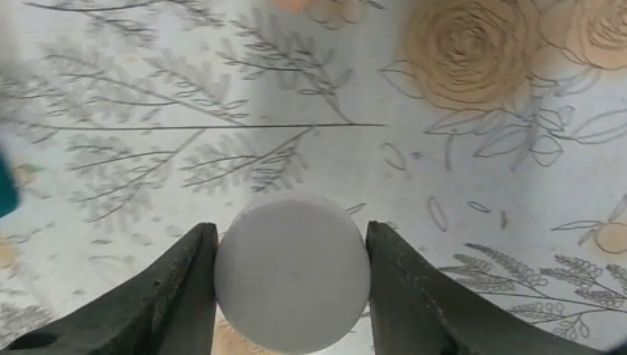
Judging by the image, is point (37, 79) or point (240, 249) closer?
point (240, 249)

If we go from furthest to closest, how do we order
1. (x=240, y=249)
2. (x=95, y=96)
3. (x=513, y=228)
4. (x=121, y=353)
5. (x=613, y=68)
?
1. (x=95, y=96)
2. (x=513, y=228)
3. (x=613, y=68)
4. (x=240, y=249)
5. (x=121, y=353)

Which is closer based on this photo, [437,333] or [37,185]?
[437,333]

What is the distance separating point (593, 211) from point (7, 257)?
231 mm

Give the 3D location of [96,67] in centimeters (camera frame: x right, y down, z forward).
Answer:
(-8.1, -4.1, 20.7)

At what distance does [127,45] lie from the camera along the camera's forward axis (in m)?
0.201

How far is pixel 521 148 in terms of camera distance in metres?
0.181

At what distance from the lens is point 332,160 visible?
0.196 metres

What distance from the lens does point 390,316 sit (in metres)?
0.113

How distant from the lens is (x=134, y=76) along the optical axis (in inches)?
8.04

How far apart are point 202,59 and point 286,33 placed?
0.104 ft

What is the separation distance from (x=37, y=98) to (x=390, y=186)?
0.139m

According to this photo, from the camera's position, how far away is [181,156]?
8.24 inches

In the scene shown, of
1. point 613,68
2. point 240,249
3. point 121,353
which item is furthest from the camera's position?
point 613,68

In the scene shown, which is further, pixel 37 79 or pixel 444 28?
pixel 37 79

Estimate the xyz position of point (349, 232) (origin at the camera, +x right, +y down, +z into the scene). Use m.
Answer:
(0.008, 0.013, 0.134)

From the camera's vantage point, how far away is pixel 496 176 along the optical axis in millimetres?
186

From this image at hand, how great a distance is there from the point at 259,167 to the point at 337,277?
79 mm

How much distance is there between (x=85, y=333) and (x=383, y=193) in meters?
0.132

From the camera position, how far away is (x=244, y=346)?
22.7 centimetres

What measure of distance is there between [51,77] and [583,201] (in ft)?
0.634

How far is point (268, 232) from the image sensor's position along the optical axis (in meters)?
0.133

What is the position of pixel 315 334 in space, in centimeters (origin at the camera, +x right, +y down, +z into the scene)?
(0.0, 3.7, 13.5)
